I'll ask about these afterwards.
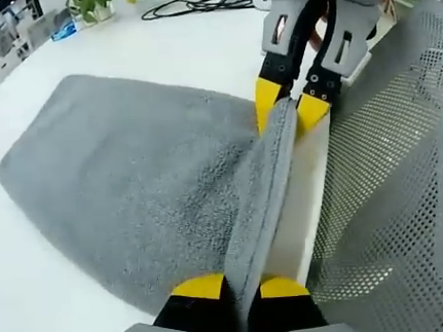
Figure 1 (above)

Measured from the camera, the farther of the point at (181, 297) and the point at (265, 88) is the point at (265, 88).
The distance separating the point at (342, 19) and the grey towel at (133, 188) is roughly 8 inches.
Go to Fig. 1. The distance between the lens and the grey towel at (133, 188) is 6 inches.
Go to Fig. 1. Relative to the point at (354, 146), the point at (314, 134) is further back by 1 inch.
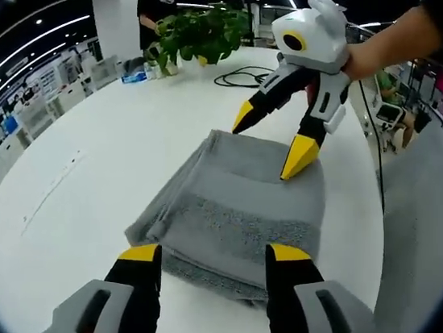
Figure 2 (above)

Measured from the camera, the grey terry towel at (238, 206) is 6 inches away.
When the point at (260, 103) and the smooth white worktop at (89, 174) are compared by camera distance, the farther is the smooth white worktop at (89, 174).
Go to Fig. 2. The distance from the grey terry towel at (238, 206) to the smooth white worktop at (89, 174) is 11 inches.
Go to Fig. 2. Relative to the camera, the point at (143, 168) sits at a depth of 10 inches.
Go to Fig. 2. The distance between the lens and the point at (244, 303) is 5 inches.
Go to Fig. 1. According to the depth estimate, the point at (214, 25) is 14 inches from the camera.
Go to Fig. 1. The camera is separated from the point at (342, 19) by 4 inches.
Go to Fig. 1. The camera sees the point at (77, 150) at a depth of 7 inches.
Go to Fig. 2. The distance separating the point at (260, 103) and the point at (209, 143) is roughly 3 inches.
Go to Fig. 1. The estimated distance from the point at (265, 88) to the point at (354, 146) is 4 inches.
